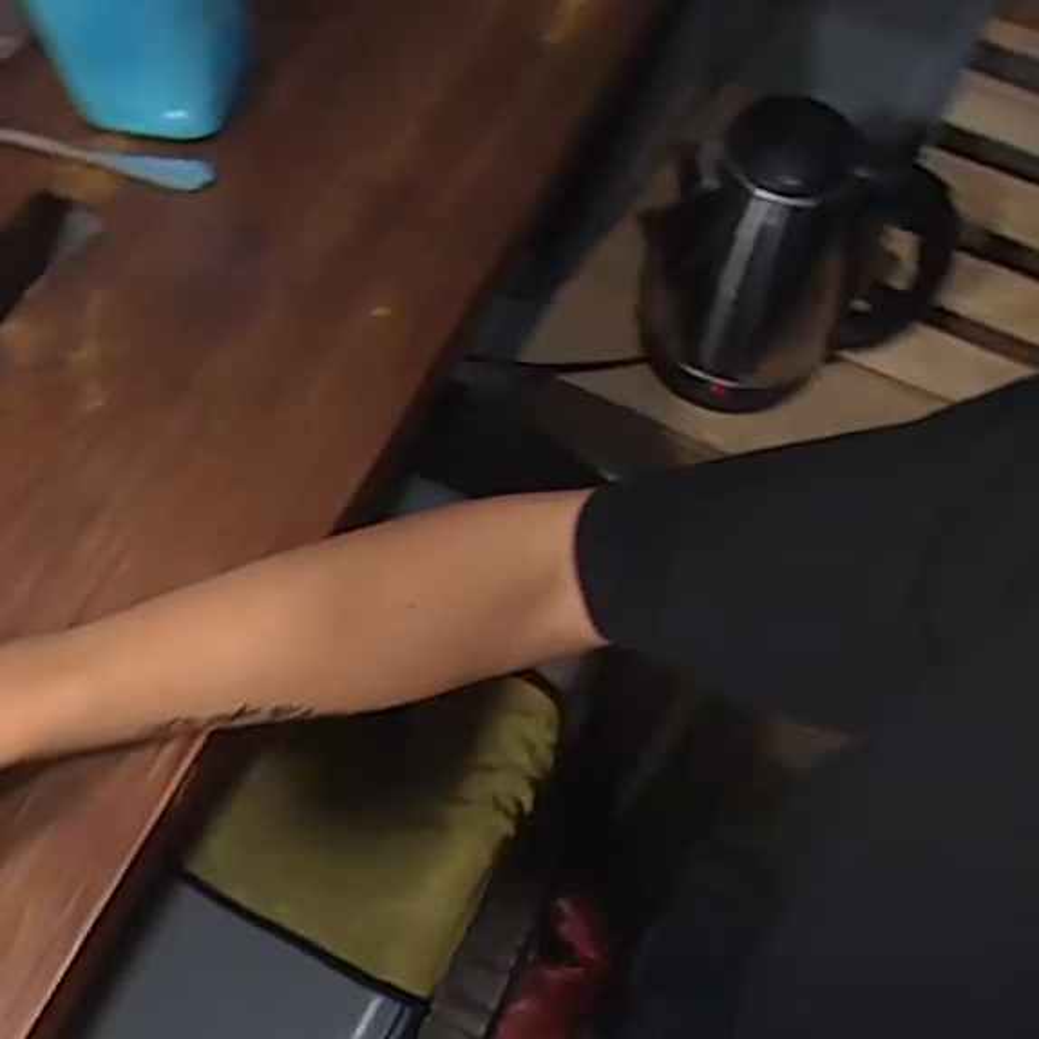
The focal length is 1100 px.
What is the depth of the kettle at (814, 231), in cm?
81.0
